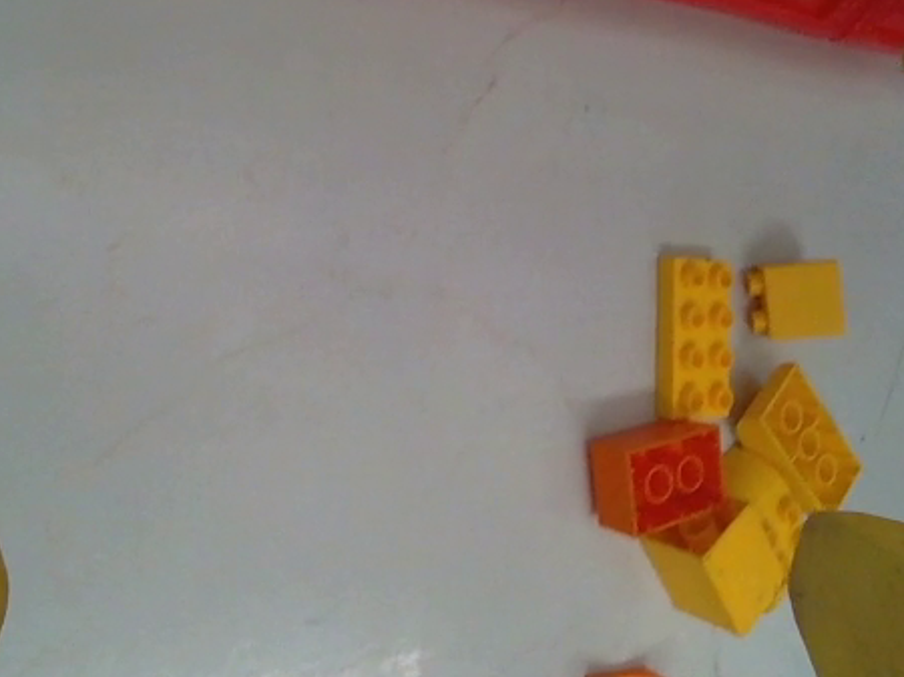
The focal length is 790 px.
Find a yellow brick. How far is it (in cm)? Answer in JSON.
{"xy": [696, 314], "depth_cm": 31.0}
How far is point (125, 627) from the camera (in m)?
0.218
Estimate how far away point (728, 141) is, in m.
0.339
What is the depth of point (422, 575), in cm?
26.2
